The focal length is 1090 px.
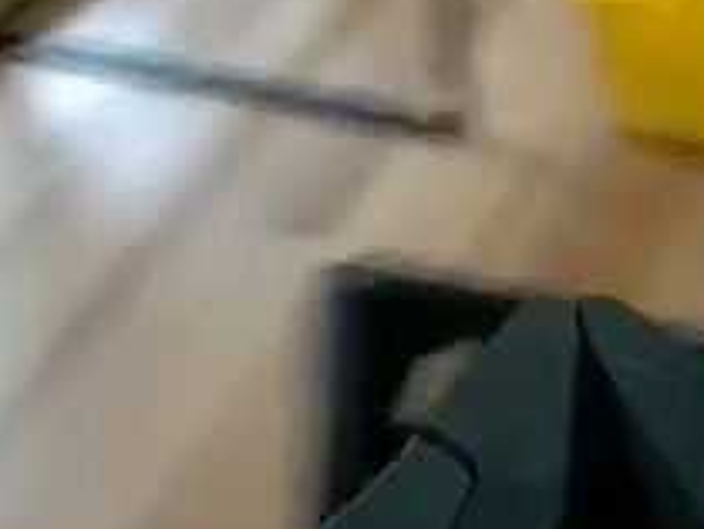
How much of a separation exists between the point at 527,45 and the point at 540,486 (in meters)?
0.323

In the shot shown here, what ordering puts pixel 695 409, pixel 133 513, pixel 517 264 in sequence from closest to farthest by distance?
pixel 695 409, pixel 133 513, pixel 517 264

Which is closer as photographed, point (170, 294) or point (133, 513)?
point (133, 513)

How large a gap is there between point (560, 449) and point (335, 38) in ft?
1.112

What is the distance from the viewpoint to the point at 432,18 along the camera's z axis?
0.396m

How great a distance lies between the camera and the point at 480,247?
1.010 feet

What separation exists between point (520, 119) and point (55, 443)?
0.166 metres

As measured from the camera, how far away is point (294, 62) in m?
0.391

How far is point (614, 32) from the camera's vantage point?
0.967ft

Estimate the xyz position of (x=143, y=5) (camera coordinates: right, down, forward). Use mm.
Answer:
(-82, -103, 438)

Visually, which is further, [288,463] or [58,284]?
[58,284]

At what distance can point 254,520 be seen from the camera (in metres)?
0.263

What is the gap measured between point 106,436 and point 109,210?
0.087 meters

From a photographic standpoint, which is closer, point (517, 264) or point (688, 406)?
point (688, 406)

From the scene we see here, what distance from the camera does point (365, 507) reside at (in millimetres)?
66

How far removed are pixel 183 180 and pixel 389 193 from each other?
69 millimetres

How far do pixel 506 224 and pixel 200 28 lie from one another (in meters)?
0.166

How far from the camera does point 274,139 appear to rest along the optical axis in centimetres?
36.1

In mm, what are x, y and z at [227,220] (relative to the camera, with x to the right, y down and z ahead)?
(-37, -14, 337)

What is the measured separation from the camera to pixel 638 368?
0.279 ft

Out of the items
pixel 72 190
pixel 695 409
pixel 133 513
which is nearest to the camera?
pixel 695 409

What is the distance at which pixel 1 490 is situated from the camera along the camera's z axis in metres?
0.284

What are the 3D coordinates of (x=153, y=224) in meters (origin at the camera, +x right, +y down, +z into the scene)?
(-0.059, -0.013, 0.342)
